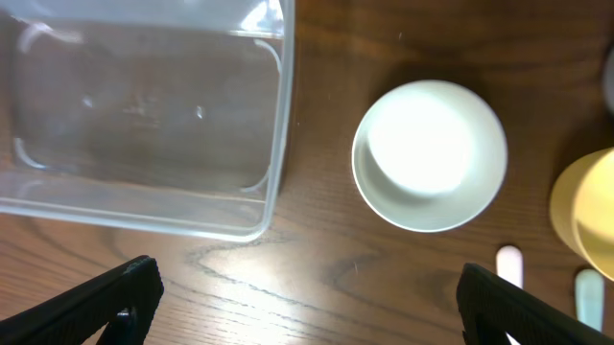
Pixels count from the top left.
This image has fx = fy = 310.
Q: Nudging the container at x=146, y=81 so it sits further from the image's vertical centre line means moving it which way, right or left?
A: Left.
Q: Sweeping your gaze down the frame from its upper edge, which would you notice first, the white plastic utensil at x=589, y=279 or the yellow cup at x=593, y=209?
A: The yellow cup.
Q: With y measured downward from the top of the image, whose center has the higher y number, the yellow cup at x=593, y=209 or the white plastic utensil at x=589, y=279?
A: The white plastic utensil.
